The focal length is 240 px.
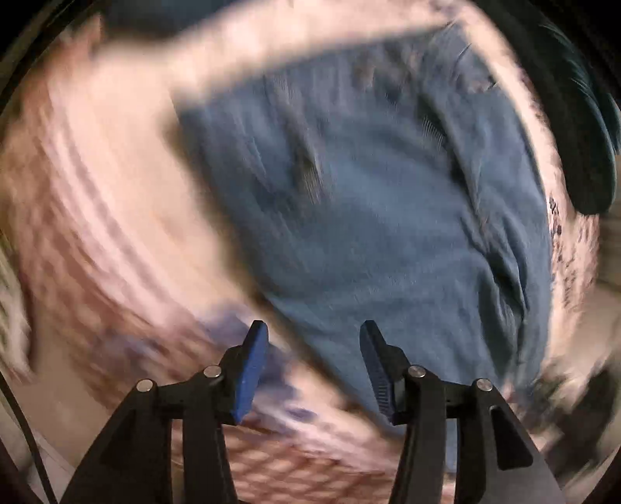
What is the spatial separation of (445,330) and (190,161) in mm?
210

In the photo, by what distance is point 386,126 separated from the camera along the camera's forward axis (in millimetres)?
139

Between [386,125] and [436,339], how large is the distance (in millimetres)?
160

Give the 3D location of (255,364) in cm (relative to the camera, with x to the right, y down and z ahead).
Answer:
(-2.4, 4.2, 9.0)

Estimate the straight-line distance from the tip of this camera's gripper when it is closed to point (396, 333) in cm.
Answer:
6.5

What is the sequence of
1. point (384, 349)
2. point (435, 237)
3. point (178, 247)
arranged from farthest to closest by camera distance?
point (435, 237) → point (178, 247) → point (384, 349)

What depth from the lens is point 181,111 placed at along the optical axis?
0.329 feet

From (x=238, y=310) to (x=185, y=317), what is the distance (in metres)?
0.032

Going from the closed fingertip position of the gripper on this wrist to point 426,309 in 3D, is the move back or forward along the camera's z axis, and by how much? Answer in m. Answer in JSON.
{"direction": "forward", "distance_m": 0.028}

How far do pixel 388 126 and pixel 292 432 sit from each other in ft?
0.756

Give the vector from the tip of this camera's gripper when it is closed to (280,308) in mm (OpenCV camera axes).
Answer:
(-18, -7, 6)

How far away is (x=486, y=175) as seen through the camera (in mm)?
160

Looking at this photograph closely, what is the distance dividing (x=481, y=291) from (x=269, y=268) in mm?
180

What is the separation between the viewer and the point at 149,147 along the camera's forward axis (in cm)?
10.2

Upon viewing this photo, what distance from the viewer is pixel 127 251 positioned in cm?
10.5

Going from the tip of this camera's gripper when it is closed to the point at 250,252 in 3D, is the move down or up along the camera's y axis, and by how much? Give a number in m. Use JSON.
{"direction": "up", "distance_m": 0.040}

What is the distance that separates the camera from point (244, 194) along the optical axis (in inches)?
4.69

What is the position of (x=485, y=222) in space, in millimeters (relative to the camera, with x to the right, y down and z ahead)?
(149, -33, 165)

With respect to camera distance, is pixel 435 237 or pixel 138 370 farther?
pixel 435 237

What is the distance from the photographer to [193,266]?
0.119 metres

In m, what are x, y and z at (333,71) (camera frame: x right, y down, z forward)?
(0.014, -0.127, 0.123)

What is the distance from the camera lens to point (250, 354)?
0.088m

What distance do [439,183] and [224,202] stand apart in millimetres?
148

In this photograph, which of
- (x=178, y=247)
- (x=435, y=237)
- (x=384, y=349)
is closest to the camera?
(x=384, y=349)

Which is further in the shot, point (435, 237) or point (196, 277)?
point (435, 237)

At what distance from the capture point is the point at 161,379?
11.7 centimetres

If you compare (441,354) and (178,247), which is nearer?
(178,247)
